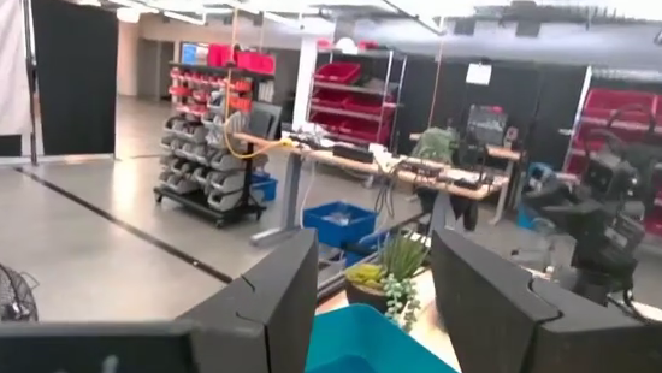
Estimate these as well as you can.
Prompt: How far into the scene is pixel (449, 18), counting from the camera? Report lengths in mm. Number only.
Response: 4780

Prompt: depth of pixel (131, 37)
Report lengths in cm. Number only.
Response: 593.7

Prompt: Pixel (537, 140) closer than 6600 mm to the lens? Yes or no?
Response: Yes

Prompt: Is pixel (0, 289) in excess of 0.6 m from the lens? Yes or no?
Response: Yes

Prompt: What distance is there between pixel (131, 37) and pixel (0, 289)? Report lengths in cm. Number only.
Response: 583.6

